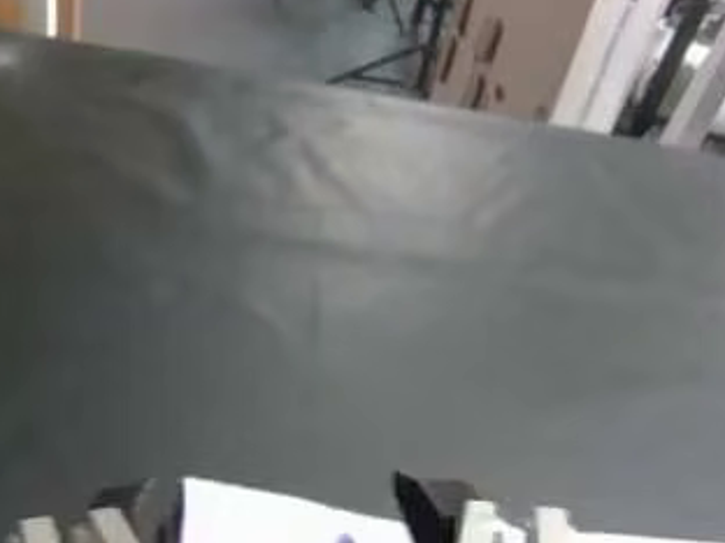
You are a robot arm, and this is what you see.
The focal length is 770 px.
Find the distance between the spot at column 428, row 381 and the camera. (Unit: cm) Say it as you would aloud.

thirty-two centimetres

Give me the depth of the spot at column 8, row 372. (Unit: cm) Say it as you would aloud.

twenty-seven centimetres

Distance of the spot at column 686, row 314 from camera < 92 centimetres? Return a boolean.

true

